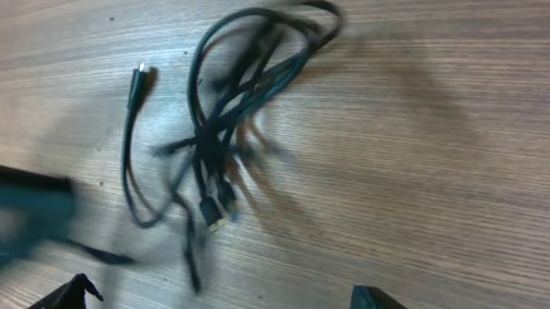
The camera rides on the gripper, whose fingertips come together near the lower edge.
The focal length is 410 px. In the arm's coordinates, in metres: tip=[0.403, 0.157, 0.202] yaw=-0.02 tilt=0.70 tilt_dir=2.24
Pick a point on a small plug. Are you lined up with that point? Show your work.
Small plug: pixel (208, 208)
Spot straight below the gripper: (369, 234)
Error right in the picture ≈ -0.129 m
Error up in the picture ≈ 0.014 m
Picture right, in the arm's axes = (cos(yaw), sin(yaw)) = (cos(-0.02), sin(-0.02)) = (1.000, -0.020)
Picture up, in the arm's axes = (-sin(yaw), cos(yaw)) = (0.020, 1.000)
Move = error right × picture right + error up × picture up = -0.129 × (1.000, -0.020) + 0.014 × (0.020, 1.000) = (-0.129, 0.017) m
Goal = tip + move = (0.403, 0.157) + (-0.129, 0.017) = (0.274, 0.174) m
Length of the move = √((-0.129)² + 0.017²) = 0.130 m
Lined up (within 0.02 m)? 0.130 ≥ 0.02, so no
